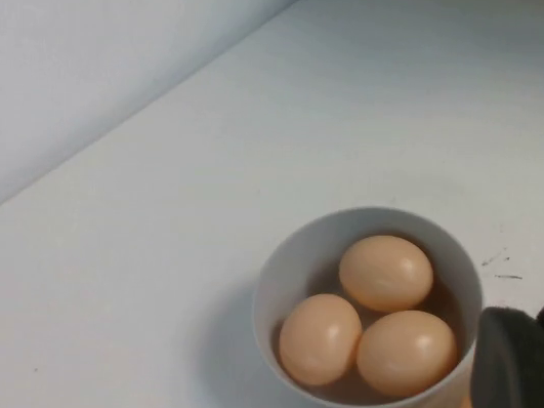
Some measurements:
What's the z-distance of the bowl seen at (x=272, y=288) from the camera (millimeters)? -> 362
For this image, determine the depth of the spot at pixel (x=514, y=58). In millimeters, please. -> 486
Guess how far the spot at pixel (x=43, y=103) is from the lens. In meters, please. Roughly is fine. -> 0.51
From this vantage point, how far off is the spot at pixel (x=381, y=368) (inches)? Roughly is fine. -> 12
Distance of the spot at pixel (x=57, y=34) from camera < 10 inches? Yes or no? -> No
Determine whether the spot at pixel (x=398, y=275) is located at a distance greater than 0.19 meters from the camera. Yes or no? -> Yes
